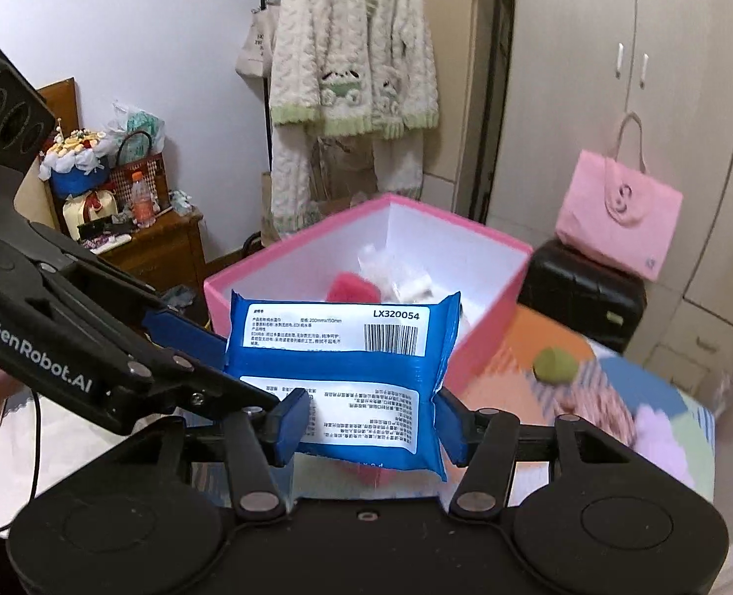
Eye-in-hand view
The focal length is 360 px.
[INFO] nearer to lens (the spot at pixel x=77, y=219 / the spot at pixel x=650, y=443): The spot at pixel x=650, y=443
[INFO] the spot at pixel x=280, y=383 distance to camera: 0.158 m
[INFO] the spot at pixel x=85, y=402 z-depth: 0.070 m
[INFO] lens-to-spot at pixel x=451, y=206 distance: 1.326 m
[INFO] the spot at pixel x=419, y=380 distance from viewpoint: 0.146 m
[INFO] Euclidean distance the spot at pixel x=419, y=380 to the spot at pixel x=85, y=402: 0.120 m
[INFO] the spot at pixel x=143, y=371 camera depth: 0.081 m
